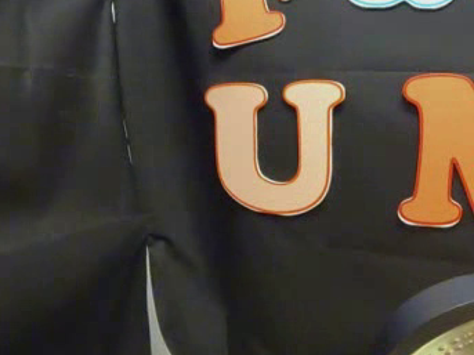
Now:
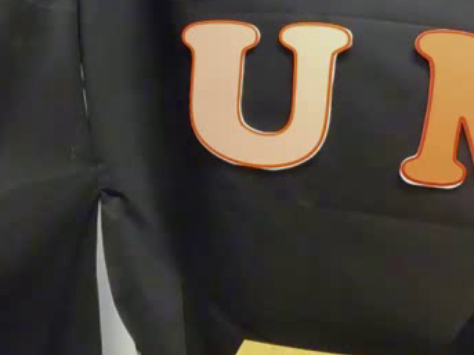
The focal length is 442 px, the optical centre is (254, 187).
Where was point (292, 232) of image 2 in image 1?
[310, 270]
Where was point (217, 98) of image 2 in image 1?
[237, 154]
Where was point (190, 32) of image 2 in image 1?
[210, 95]
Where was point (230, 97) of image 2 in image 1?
[247, 152]
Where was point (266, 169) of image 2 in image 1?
[282, 215]
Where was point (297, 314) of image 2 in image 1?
[318, 344]
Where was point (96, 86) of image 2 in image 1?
[138, 144]
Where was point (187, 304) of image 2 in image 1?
[230, 335]
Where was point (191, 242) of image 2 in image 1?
[229, 279]
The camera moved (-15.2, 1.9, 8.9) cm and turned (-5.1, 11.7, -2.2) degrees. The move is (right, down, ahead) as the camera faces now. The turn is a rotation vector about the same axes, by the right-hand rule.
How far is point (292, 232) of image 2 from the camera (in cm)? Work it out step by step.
Match in image 1: (310, 270)
Lens distortion: too large to triangulate
Estimated depth: about 85.4 cm
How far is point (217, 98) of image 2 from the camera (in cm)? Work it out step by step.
Match in image 1: (237, 154)
Lens distortion: too large to triangulate
Estimated depth: about 83.7 cm
